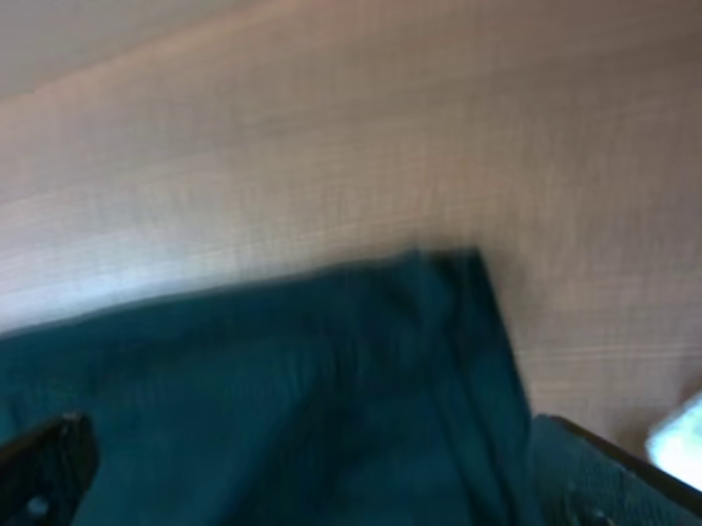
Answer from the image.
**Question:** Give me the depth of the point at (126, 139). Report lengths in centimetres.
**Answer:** about 30 centimetres

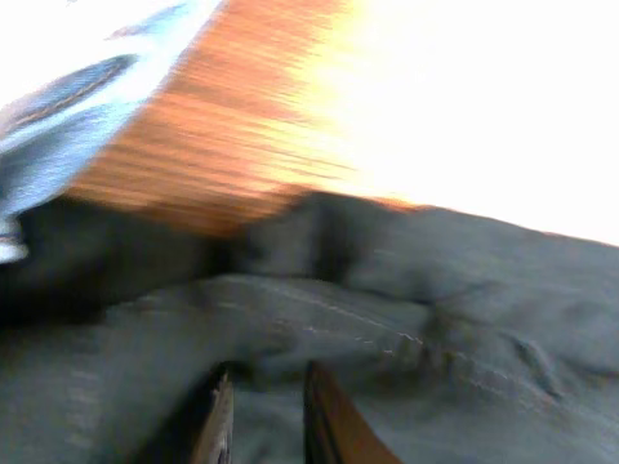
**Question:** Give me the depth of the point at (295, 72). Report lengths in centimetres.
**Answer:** about 13 centimetres

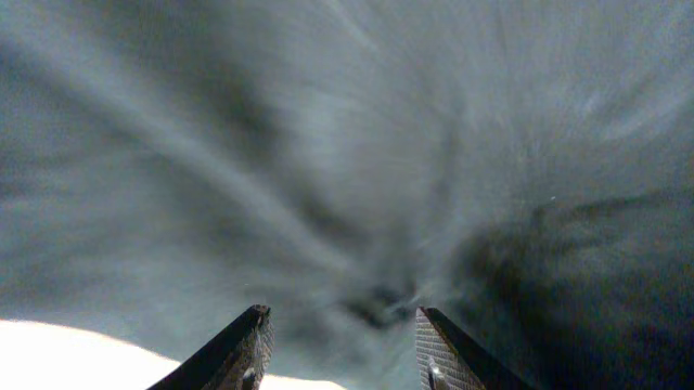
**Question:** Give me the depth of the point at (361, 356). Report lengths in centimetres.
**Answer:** about 16 centimetres

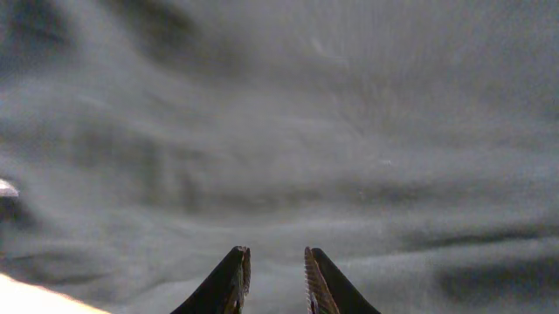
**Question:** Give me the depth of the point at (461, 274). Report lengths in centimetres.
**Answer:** about 15 centimetres

